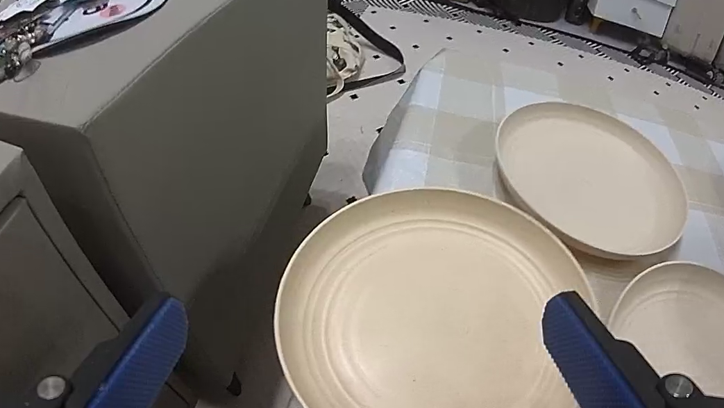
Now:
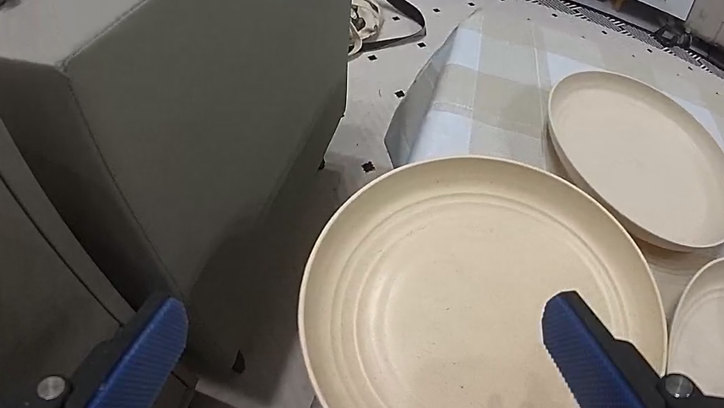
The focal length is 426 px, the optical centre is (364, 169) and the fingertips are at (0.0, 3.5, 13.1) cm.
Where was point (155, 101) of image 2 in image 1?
[154, 153]
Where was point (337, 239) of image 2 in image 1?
[305, 263]
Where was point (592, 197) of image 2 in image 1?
[532, 218]
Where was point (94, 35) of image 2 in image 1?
[106, 102]
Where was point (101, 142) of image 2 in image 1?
[113, 187]
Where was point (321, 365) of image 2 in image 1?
[296, 368]
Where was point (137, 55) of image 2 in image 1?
[139, 116]
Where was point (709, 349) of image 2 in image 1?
[653, 346]
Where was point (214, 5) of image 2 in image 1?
[199, 69]
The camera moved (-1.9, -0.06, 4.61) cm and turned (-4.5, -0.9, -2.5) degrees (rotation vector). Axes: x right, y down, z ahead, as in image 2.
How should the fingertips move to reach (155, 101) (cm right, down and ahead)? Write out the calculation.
Same point in image 1: (154, 153)
Lens distortion: too large to triangulate
Depth ≈ 18.8 cm
Right of the camera ≈ -10.2 cm
Down from the camera ≈ -3.3 cm
Offset = (right, down, depth) - fingertips = (-10.2, -3.3, 18.8) - (0.0, 3.5, 13.1) = (-10.2, -6.8, 5.7) cm
Between the fingers? no
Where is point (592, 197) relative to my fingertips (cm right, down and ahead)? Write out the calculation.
Same point in image 1: (532, 218)
Lens distortion: too large to triangulate
Depth ≈ 25.4 cm
Right of the camera ≈ 15.2 cm
Down from the camera ≈ 1.9 cm
Offset = (right, down, depth) - fingertips = (15.2, 1.9, 25.4) - (0.0, 3.5, 13.1) = (15.2, -1.6, 12.3) cm
Between the fingers? no
